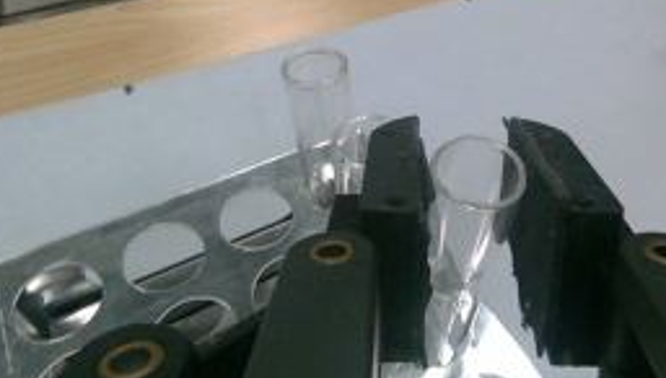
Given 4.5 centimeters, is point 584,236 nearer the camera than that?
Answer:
no
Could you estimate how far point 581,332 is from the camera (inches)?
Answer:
3.1
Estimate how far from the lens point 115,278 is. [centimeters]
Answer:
13.9
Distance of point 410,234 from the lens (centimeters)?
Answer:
7.8
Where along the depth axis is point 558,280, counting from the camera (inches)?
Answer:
3.0
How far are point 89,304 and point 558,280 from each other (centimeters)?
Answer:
10.5
